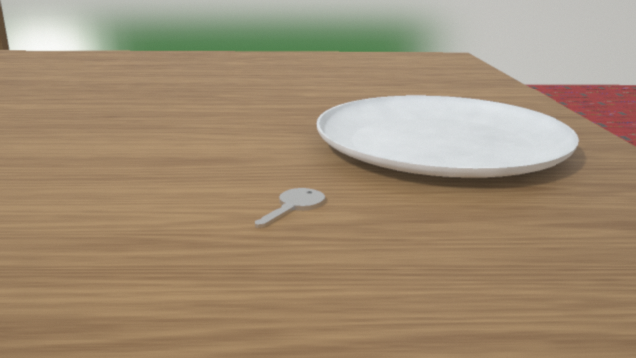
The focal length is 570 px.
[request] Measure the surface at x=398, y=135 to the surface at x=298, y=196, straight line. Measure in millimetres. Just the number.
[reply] 154
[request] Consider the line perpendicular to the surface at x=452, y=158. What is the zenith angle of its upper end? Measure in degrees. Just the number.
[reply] 0
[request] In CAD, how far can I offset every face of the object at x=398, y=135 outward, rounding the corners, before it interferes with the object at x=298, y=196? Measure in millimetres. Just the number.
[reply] 47
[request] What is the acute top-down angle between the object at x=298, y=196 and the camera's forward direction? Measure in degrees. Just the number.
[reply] 41
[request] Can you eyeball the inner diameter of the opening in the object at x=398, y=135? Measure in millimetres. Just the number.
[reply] 196
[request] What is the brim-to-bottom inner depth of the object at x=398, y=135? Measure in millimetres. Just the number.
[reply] 14
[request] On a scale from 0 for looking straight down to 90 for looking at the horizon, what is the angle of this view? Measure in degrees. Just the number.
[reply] 69
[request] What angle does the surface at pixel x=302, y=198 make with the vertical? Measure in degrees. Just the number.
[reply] 89
